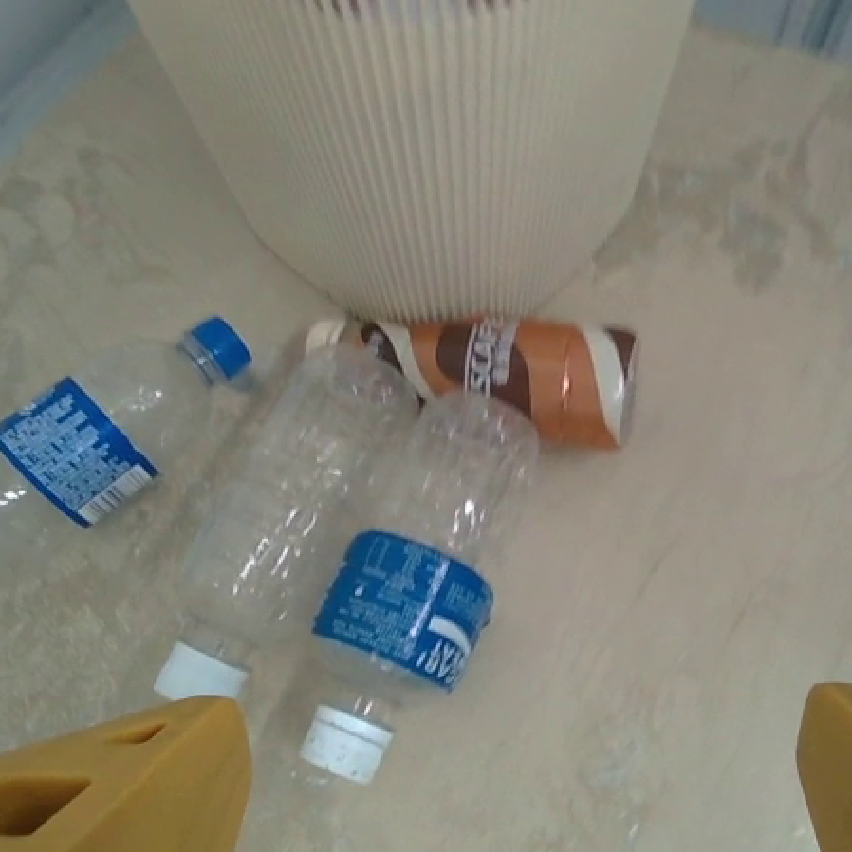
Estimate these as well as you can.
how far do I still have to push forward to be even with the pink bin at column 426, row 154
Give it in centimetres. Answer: roughly 22.0 centimetres
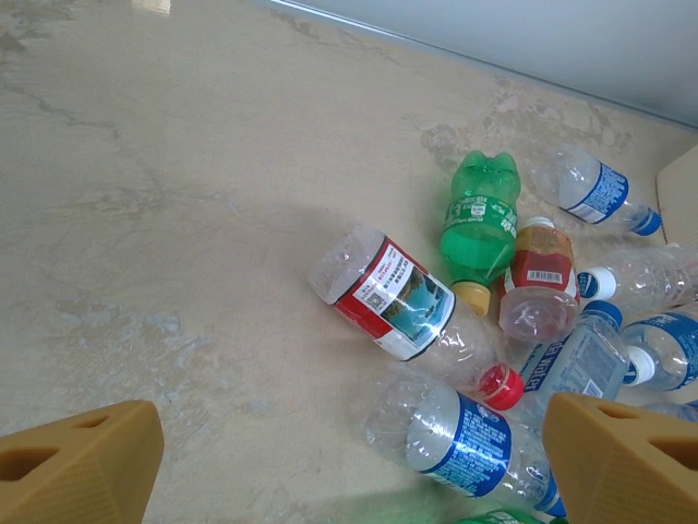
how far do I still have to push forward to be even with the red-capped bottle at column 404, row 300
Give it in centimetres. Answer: roughly 16.4 centimetres
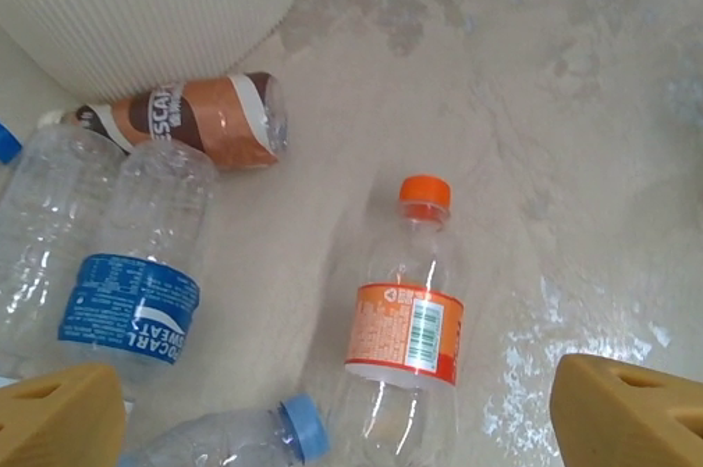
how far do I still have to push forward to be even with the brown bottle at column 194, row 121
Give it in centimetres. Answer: roughly 24.0 centimetres
